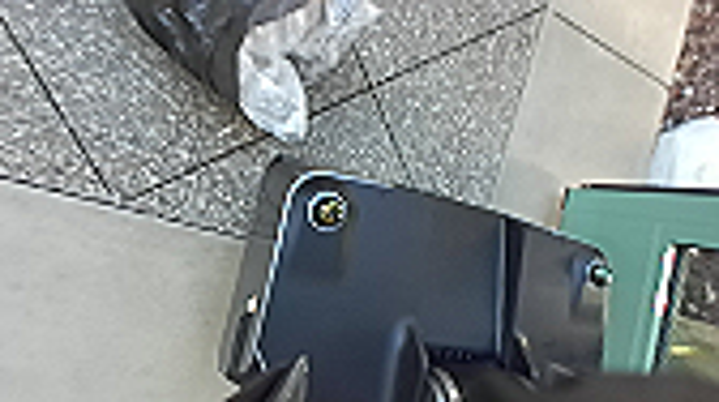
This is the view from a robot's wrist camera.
Please report the distance between the lens and the bag at 216,36.
A: 56.3 centimetres
B: 103.6 centimetres
C: 30.6 centimetres
Answer: A: 56.3 centimetres
170 centimetres: is the surface at 164,220 farther than that from the camera?
A: No
B: Yes
Answer: A: No
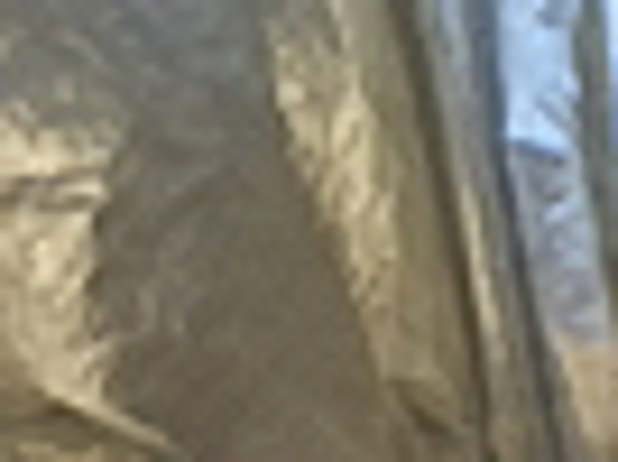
Please report the distance between the lens and the trash bag at 419,207.
A: 12.7 centimetres
B: 6.3 centimetres
C: 25.3 centimetres
D: 3.2 centimetres
Answer: A: 12.7 centimetres
9 centimetres: is the surface at 401,244 farther than that from the camera?
A: No
B: Yes
Answer: B: Yes
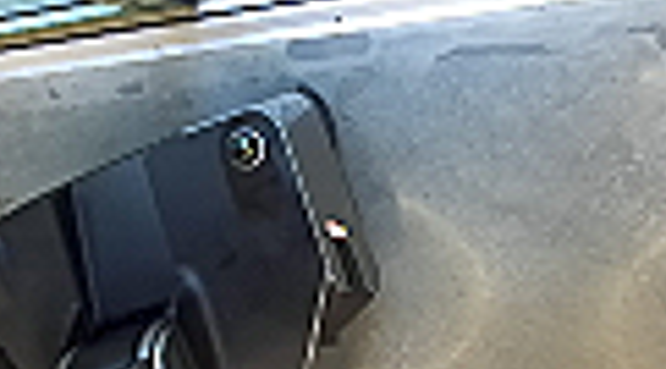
Please report the distance between the lens and the bare floor at 553,156.
A: 30.4 centimetres
B: 75.2 centimetres
C: 47.8 centimetres
Answer: B: 75.2 centimetres
100 centimetres: is the surface at 591,167 farther than that from the camera?
A: No
B: Yes
Answer: A: No
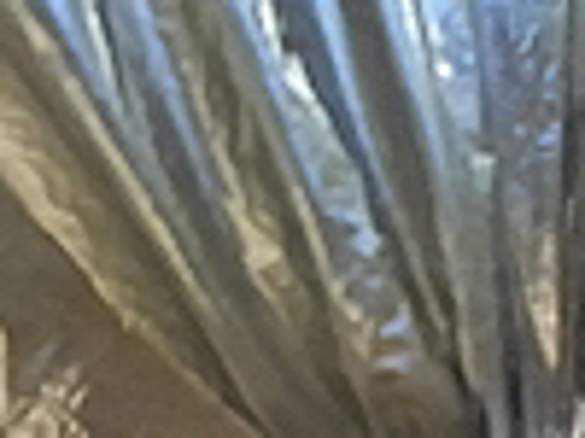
Please report the distance between the lens and the surface at 476,388.
A: 5.7 centimetres
B: 26.9 centimetres
C: 12.4 centimetres
Answer: C: 12.4 centimetres
20 centimetres: is the surface at 576,283 farther than that from the camera?
A: No
B: Yes
Answer: A: No
